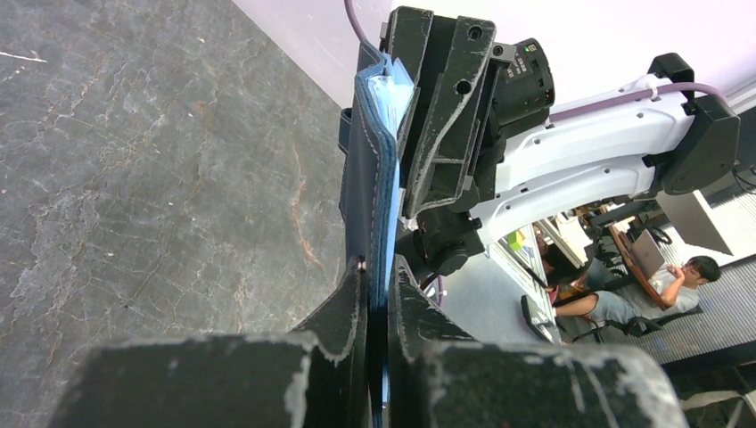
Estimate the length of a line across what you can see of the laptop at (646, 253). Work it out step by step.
Actual size ≈ 29.6 cm
Endpoints: (637, 238), (657, 271)
Size in pixels = √((657 - 637)² + (271 - 238)²) = 39 px
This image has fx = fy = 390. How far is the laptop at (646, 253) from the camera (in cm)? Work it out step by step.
Distance from the camera = focal length · actual size / size in pixels = 390 · 29.6 / 39 = 296.0 cm
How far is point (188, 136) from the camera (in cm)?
40.3
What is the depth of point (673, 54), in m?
0.368
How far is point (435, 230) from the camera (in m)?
0.458
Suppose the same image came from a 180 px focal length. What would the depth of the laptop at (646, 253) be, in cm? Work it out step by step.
Distance from the camera = focal length · actual size / size in pixels = 180 · 29.6 / 39 = 136.6 cm
